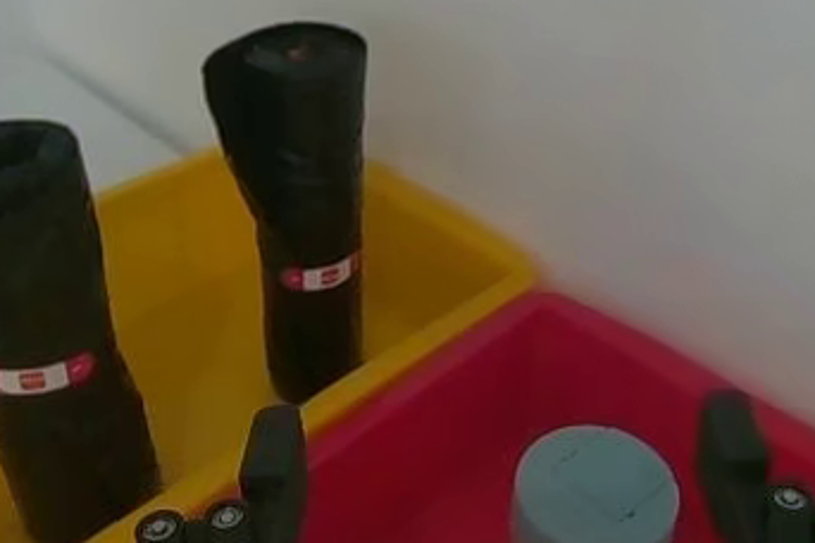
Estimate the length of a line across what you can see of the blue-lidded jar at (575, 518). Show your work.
Actual size ≈ 4.7 cm
Edge pixels: (512, 512), (674, 529)
Size in the image = √((674 − 512)² + (529 − 512)²) = 163 px
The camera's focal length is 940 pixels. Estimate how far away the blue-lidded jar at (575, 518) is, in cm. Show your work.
Distance from the camera = focal length × actual size / size in the image = 940 × 4.7 / 163 = 27.1 cm
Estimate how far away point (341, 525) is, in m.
0.32
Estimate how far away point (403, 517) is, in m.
0.35
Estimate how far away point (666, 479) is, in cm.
28.4
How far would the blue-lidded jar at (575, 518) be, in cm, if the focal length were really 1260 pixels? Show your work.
Distance from the camera = focal length × actual size / size in the image = 1260 × 4.7 / 163 = 36.3 cm
